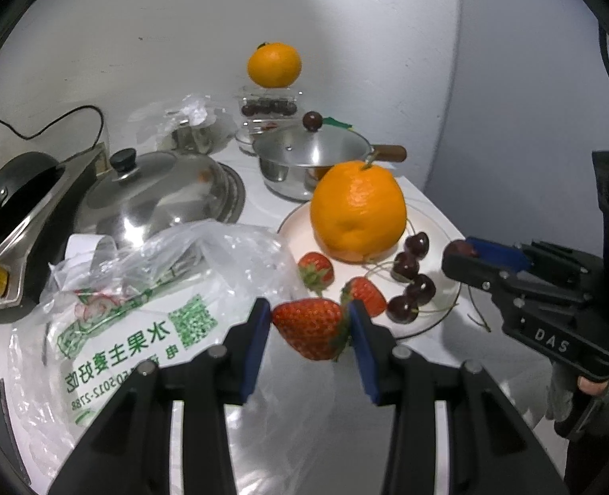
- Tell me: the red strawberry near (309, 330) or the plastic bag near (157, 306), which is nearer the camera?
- the red strawberry
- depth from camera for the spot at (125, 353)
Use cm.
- ~16.8 centimetres
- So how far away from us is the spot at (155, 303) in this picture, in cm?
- ~20.9 centimetres
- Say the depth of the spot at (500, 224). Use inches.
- ~15.4 inches
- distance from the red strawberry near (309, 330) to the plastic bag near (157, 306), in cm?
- ~18.2 centimetres
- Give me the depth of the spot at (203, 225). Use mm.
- ~184 millimetres
